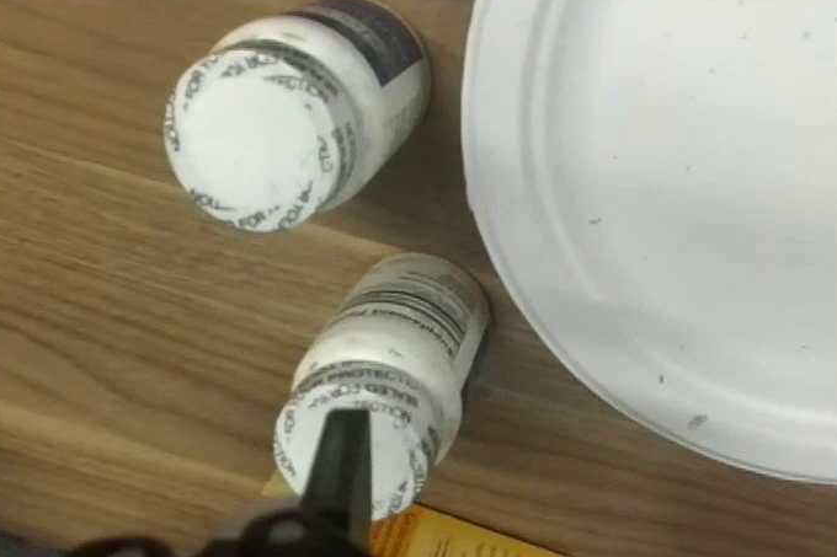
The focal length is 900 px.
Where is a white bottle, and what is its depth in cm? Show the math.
Pixel: (394, 353)
Edges: (308, 352), (461, 410)
Span in pixels = √((461 − 308)² + (410 − 352)²) = 164 px
True span ≈ 4.3 cm
Distance = focal length × true span ÷ span in pixels = 900 × 4.3 ÷ 164 = 23.6 cm
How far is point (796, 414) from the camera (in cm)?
27.3
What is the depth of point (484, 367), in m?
0.299
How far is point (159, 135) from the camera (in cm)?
28.8
